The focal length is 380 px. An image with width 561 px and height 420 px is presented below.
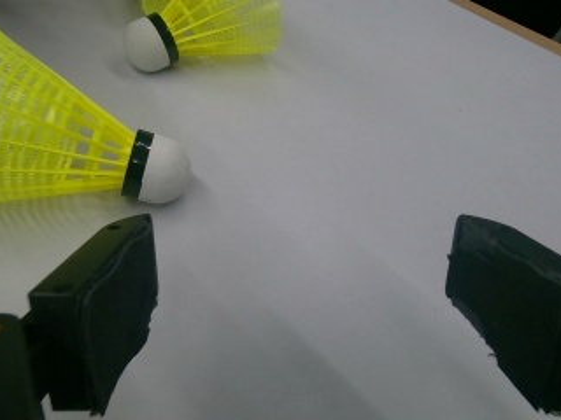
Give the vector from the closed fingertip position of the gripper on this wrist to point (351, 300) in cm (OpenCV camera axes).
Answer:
(2.1, 2.7, 3.0)

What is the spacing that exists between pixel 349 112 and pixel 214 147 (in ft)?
0.28

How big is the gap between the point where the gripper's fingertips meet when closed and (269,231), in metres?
0.04

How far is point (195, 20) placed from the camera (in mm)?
201

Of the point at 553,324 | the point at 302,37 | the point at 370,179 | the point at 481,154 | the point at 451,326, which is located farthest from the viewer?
the point at 302,37

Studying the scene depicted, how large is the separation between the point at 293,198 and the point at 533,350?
0.11m

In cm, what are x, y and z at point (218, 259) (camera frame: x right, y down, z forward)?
(-2.3, 1.9, 14.3)

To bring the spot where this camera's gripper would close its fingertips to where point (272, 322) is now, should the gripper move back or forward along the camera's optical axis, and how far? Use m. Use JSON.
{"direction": "forward", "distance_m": 0.018}

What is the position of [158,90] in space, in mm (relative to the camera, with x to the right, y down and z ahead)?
(-65, -64, 200)

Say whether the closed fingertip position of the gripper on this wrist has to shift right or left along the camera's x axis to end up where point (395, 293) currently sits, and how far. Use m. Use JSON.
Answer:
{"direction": "right", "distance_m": 0.039}

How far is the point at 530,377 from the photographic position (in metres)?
0.07

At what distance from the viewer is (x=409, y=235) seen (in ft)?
0.55

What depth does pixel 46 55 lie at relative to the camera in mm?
202

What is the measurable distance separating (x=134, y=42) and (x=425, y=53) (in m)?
0.21

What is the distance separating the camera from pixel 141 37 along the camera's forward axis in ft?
0.63

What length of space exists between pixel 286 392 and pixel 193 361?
0.03m

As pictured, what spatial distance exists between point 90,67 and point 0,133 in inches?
4.27

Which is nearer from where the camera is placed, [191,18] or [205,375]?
[205,375]

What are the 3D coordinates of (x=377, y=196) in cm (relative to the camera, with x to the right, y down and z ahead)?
(4.5, -0.6, 18.0)

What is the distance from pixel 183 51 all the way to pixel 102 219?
0.11m

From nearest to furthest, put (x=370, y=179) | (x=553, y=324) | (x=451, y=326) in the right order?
(x=553, y=324)
(x=451, y=326)
(x=370, y=179)

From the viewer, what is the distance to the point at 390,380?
12.6cm

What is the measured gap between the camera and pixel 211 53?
0.22m

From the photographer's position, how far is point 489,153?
0.722 feet

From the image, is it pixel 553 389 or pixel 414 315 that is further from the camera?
pixel 414 315

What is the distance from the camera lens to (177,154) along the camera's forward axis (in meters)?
0.14

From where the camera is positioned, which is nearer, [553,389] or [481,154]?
[553,389]
